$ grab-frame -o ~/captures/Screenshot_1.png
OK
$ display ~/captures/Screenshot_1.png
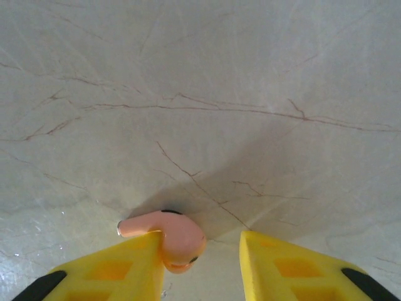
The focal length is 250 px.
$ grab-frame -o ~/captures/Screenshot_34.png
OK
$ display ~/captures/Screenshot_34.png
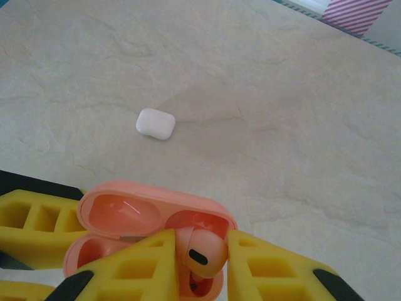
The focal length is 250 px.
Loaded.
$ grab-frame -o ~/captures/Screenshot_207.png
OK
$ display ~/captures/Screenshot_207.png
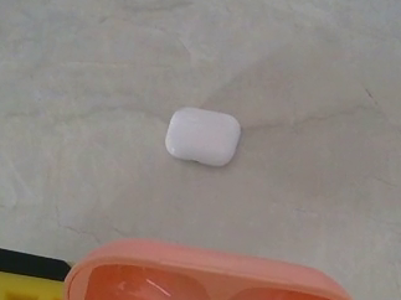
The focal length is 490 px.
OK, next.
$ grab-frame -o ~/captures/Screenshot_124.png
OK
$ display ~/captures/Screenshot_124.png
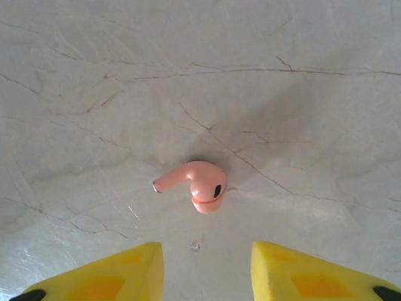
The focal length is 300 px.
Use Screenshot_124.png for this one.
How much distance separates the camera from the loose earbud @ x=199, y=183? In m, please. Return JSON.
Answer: {"estimate_m": 0.13}
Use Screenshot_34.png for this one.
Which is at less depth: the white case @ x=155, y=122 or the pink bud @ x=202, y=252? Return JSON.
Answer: {"estimate": "pink bud"}
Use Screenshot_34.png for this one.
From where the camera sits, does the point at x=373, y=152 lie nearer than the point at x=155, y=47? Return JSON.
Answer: {"estimate": true}
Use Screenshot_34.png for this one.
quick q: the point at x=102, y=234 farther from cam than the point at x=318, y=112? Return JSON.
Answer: {"estimate": false}
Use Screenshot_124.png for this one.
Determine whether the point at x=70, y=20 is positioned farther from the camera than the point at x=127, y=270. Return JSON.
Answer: {"estimate": true}
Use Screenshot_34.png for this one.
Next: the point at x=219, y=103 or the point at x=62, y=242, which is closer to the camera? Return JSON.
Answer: {"estimate": "point at x=62, y=242"}
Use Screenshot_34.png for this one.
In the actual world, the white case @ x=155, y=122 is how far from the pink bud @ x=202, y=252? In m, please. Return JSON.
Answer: {"estimate_m": 0.32}
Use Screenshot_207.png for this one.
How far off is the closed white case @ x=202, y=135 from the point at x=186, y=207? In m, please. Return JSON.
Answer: {"estimate_m": 0.06}
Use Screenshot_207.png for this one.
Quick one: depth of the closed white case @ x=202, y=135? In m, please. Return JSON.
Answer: {"estimate_m": 0.40}
